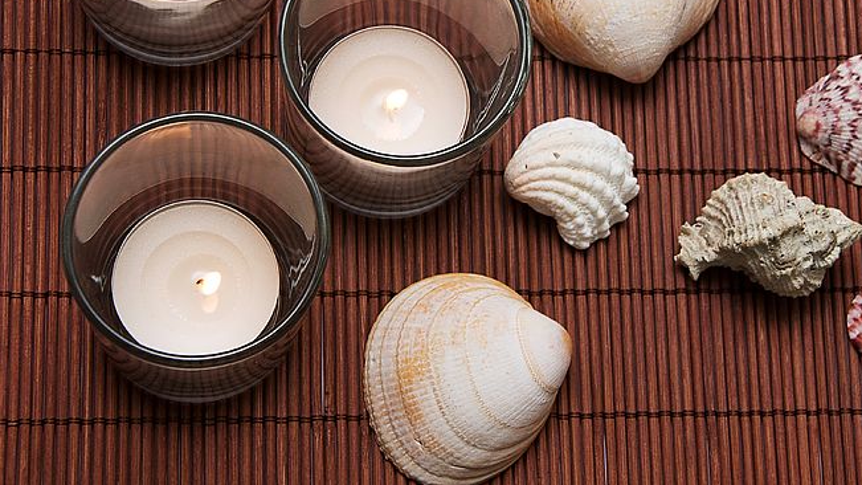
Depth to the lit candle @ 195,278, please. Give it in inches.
16.0 in
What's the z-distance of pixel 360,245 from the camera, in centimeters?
43.5 cm
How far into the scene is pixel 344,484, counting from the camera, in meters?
0.427 m
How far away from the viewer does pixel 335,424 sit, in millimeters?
429 mm
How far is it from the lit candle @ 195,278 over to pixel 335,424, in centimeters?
4.9 cm
